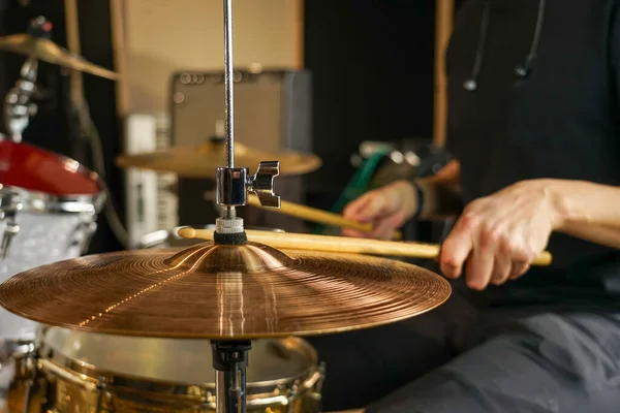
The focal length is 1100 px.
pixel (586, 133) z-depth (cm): 145.7
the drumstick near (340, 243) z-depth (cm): 123.2
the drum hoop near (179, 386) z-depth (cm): 120.3
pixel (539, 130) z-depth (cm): 149.5
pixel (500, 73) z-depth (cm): 158.1
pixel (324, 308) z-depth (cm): 100.7
